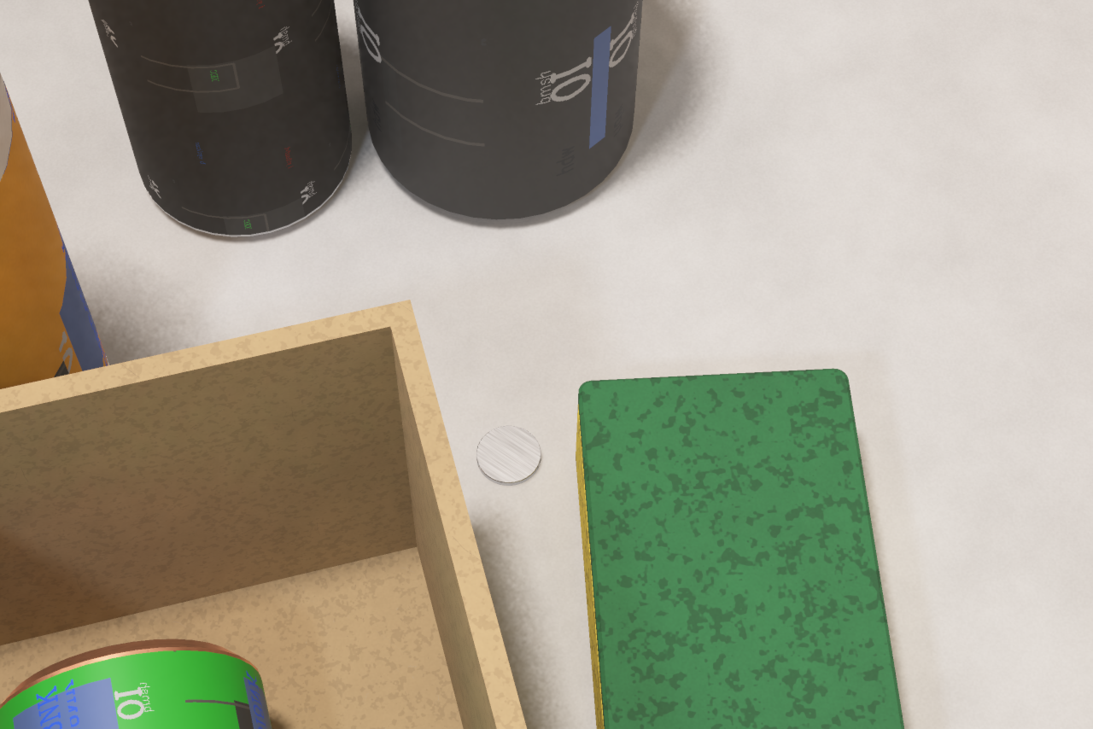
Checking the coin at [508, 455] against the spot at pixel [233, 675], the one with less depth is the spot at pixel [233, 675].
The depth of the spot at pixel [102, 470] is 45.5 centimeters.
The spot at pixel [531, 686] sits 51.8 centimeters from the camera.
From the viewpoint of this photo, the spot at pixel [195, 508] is 48.2 centimeters away.
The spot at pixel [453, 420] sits 55.8 centimeters from the camera.
